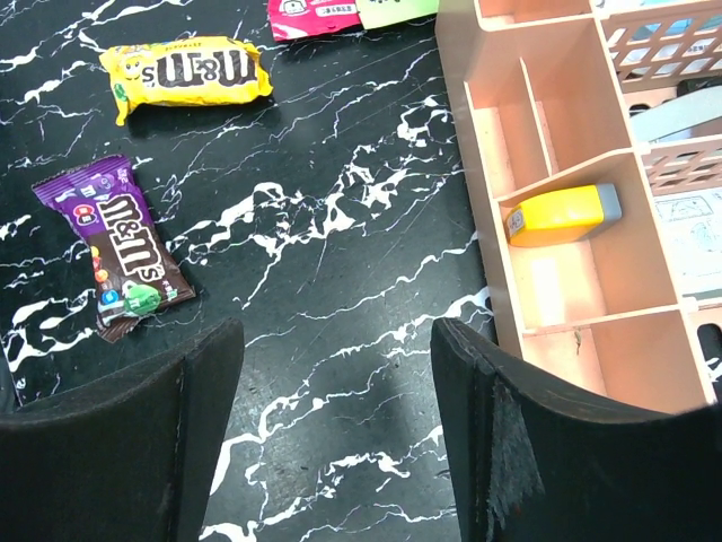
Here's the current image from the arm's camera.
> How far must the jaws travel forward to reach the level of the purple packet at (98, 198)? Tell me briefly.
0.151 m.
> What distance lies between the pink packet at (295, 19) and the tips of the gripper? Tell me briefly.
Around 0.273 m to the pink packet at (295, 19).
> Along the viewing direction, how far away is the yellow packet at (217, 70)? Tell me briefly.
It's 0.310 m away.
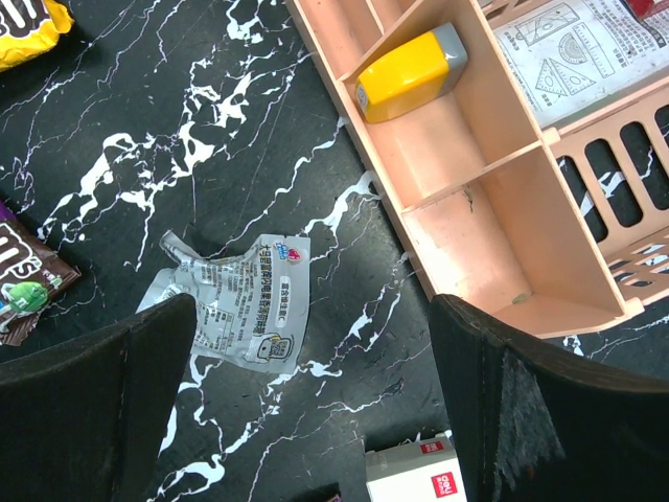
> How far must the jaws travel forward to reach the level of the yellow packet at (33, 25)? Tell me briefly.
0.188 m.
